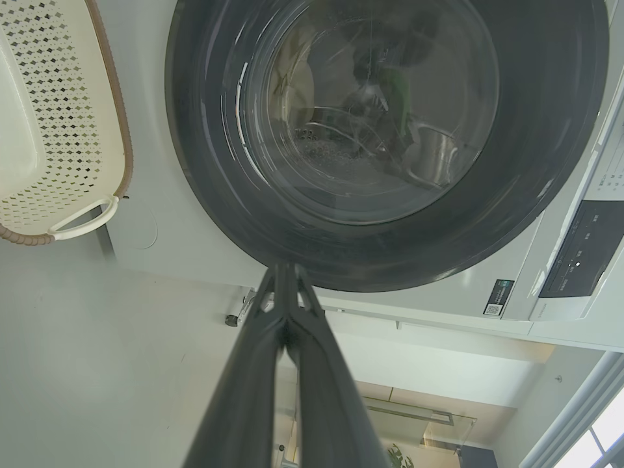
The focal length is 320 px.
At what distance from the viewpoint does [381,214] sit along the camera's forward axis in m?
0.45

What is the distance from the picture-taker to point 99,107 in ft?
1.30

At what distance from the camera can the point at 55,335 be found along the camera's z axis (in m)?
0.52

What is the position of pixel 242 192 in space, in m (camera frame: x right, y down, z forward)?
(-0.098, -0.058, 0.438)

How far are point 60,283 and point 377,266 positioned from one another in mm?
545

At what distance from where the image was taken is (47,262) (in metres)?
0.49

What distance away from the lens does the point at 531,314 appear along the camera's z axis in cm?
49.5

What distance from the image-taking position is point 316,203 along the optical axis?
1.556ft

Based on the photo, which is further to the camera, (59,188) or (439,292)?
(439,292)

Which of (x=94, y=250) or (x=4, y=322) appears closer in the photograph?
(x=4, y=322)

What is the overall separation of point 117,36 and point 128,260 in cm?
36.6

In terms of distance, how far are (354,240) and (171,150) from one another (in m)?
0.30

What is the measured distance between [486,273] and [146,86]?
0.54 meters

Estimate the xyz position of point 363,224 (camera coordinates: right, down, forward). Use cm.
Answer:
(7.1, -1.3, 45.6)

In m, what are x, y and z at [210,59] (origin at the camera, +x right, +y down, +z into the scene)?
(-0.122, -0.212, 0.367)

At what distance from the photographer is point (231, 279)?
0.55 meters

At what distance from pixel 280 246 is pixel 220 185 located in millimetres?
122

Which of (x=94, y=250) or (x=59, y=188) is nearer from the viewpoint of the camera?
(x=59, y=188)

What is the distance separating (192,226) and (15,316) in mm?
301

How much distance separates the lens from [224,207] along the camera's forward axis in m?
0.44

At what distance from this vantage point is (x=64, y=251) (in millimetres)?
521
